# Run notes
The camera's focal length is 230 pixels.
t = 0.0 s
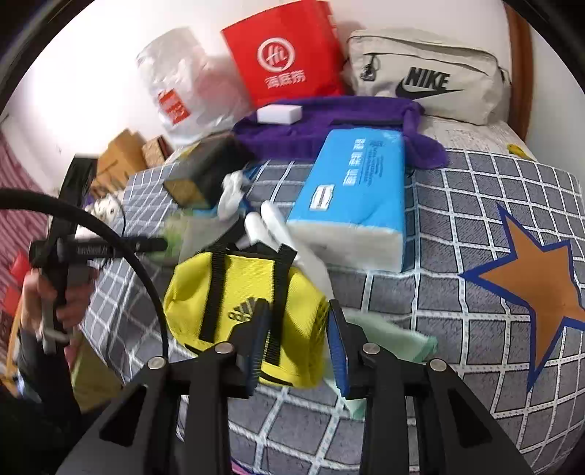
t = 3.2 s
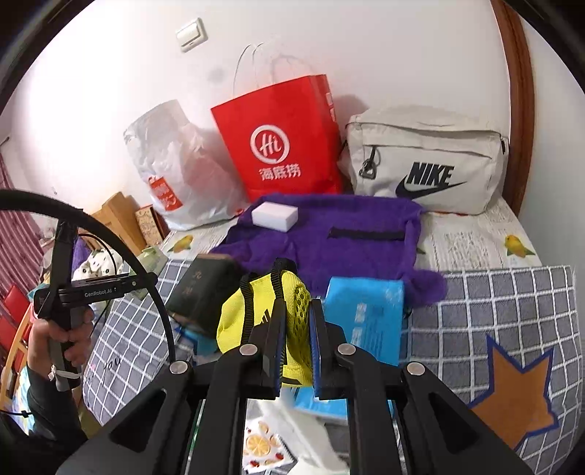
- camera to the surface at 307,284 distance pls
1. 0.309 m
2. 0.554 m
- 1
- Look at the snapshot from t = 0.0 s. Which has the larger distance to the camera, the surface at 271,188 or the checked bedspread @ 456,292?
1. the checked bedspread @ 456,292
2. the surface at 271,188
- 2
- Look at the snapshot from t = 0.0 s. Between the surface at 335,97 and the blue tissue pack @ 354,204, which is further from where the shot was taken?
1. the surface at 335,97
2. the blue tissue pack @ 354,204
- 1
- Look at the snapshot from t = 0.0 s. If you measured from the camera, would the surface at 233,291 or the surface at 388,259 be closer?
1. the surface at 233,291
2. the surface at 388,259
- 1
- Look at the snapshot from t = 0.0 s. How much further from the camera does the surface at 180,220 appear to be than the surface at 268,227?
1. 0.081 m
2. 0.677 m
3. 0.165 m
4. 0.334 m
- 1
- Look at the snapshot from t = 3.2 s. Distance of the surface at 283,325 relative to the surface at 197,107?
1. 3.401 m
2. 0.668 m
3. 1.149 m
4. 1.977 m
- 2
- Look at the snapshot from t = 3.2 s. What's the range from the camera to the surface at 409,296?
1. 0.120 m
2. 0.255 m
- 2
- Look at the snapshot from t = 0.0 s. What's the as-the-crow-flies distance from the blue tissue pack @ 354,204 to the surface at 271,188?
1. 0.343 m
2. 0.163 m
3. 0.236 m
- 2
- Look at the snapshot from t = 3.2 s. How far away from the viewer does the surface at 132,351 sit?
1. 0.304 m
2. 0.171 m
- 1
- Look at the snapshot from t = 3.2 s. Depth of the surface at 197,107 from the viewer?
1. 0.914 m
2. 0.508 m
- 2
